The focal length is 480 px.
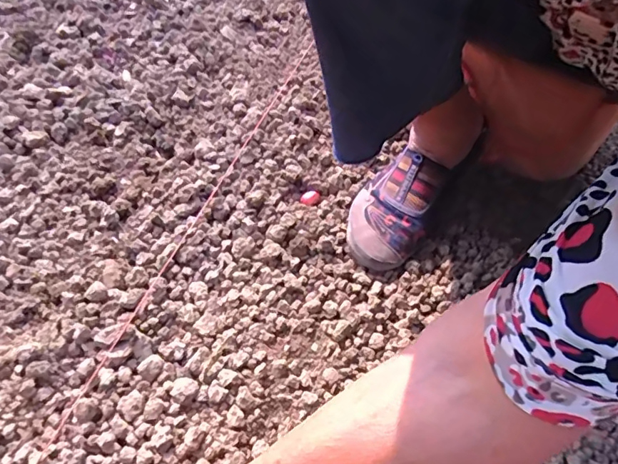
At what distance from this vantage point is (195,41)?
0.742 meters

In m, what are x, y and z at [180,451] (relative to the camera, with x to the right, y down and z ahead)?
(-0.106, 0.182, 0.401)

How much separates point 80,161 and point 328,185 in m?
0.304

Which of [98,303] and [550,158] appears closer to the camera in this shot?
[98,303]

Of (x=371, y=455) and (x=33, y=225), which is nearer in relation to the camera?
(x=371, y=455)

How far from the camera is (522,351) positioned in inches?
7.87

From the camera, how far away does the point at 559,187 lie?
0.631 metres

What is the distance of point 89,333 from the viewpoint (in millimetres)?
447

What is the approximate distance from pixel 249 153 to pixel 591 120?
38.9 centimetres

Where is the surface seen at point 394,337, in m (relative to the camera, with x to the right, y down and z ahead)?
(0.085, 0.105, 0.484)

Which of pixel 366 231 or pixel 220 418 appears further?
pixel 366 231

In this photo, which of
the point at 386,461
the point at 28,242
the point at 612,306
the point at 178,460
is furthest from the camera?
the point at 28,242

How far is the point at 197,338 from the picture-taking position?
0.468 metres

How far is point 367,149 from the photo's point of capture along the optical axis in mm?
413

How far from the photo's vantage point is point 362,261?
51.6cm

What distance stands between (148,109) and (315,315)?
0.371 metres

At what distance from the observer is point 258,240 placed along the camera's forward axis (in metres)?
0.543

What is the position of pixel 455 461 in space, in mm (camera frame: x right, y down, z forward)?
(66, 103, 218)

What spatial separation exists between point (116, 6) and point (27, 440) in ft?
2.298

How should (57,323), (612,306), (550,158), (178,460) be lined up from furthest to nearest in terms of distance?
(550,158)
(57,323)
(178,460)
(612,306)

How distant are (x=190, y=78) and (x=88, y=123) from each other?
6.04 inches

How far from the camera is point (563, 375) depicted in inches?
7.45

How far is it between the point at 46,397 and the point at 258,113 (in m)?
0.414
